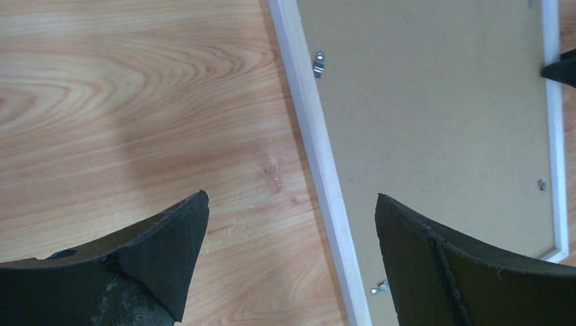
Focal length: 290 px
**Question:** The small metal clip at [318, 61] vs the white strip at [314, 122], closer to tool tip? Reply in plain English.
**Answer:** If you compare the small metal clip at [318, 61] and the white strip at [314, 122], the one nearest the gripper jaws is the white strip.

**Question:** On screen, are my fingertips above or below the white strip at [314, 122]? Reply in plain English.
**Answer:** In the shot, the fingertips are below the white strip at [314, 122].

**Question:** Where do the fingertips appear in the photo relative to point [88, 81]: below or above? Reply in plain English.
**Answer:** The fingertips appear below point [88, 81] in the photo.

